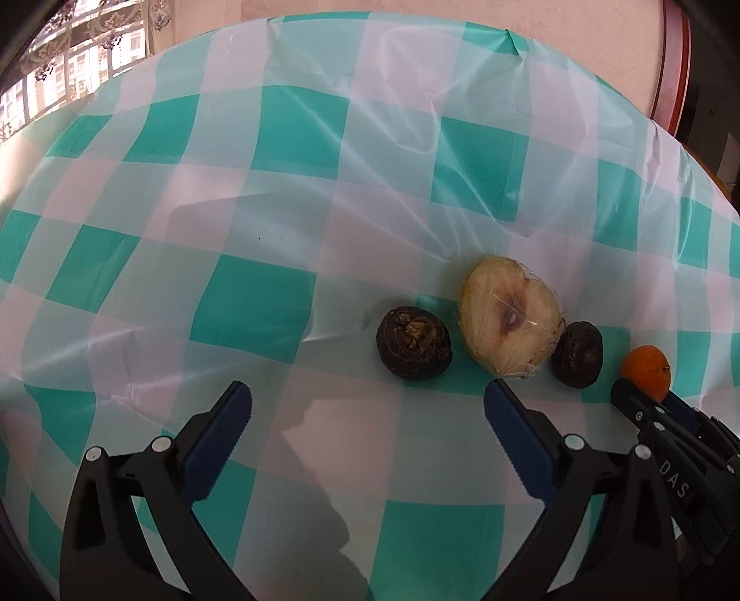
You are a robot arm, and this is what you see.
Guess how far the spot at pixel (495, 285) is from the lens. Give it in centimeters. Return JSON. Answer: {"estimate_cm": 14.0}
Let me know whether the spot at pixel (494, 401) is farther from the camera than 20 centimeters. Return JSON. Answer: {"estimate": false}
What is the Euclidean distance between the spot at pixel (487, 147) and the spot at pixel (562, 158) (centimeters)? Return JSON. Answer: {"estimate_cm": 4.9}
Determine whether the spot at pixel (171, 376) is positioned at a distance of less than 9 centimeters from the camera. Return JSON. Answer: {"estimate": false}
Could you work out the distance between the spot at pixel (167, 279) and the spot at pixel (495, 285) (centimeters)? Return JSON. Answer: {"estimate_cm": 17.5}
If I'm looking through this camera, how far away is the spot at pixel (562, 158) (centimeters)? Return JSON. Answer: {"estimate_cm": 12.7}
